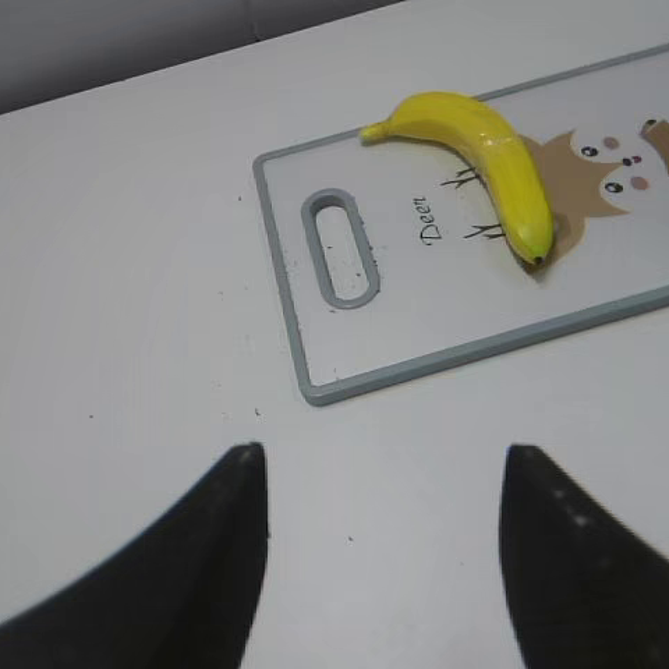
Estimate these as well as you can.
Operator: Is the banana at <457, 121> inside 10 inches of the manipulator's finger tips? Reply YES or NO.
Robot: NO
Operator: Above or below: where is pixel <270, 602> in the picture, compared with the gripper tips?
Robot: below
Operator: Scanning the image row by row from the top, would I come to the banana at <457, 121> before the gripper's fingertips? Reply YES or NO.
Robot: YES
